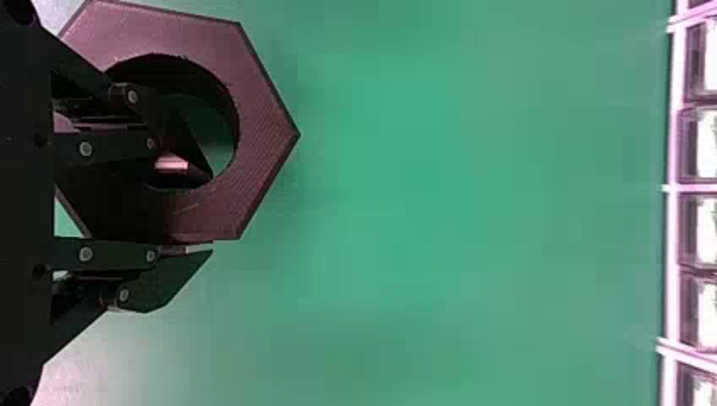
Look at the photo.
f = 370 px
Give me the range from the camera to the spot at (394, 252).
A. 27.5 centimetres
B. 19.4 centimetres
A. 27.5 centimetres

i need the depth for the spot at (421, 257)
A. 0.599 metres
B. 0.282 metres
B. 0.282 metres

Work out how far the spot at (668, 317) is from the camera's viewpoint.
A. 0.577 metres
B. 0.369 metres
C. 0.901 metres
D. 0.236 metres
B. 0.369 metres

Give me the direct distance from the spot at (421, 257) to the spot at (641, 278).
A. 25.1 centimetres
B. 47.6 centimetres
A. 25.1 centimetres

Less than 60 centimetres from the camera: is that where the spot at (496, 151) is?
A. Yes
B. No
A. Yes

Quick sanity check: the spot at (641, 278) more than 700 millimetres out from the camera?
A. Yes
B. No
B. No

